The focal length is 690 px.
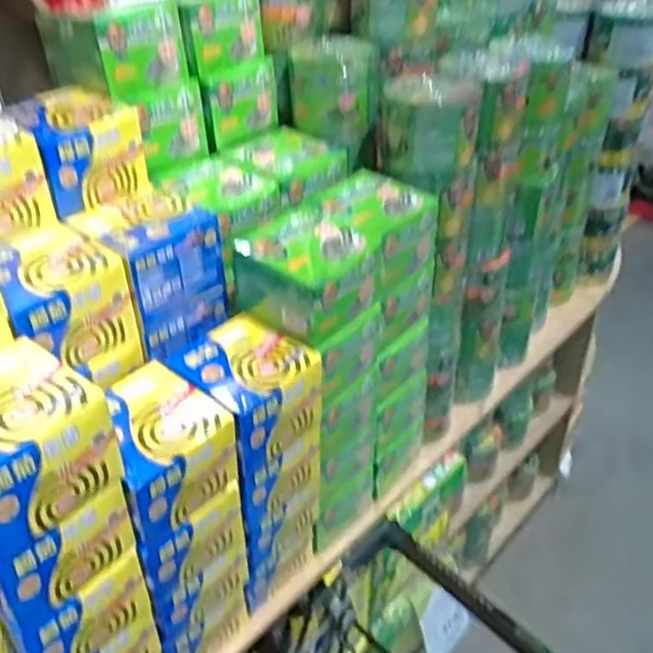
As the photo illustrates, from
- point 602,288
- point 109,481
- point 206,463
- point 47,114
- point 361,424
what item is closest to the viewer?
point 109,481

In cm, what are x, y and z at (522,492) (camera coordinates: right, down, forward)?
(59.0, 50.2, 210.8)

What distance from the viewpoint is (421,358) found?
113.8 centimetres

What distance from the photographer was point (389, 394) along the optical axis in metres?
1.091

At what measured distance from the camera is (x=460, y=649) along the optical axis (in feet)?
5.111

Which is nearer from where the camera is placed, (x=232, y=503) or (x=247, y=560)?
(x=232, y=503)

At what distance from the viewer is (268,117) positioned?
1.076 metres

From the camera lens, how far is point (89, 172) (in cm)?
82.0

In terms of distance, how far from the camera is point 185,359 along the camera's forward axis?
2.710ft

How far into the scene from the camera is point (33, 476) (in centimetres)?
56.9

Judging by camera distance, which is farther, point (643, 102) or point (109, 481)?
point (643, 102)

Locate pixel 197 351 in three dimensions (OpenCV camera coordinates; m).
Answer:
(-0.160, 0.031, 0.843)

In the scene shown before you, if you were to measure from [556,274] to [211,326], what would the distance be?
1.015m

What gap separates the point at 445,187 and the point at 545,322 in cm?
74.9

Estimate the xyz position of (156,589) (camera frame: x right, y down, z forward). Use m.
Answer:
(-0.194, 0.300, 0.775)

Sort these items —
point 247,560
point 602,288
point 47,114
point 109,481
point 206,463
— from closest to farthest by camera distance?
1. point 109,481
2. point 206,463
3. point 47,114
4. point 247,560
5. point 602,288

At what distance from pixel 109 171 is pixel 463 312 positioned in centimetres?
65.3

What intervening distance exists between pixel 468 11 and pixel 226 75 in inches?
22.76

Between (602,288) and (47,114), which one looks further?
(602,288)

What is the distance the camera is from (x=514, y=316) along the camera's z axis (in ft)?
4.710

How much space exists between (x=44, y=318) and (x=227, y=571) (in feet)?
1.373

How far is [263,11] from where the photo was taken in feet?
3.391

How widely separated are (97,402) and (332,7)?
2.675 feet
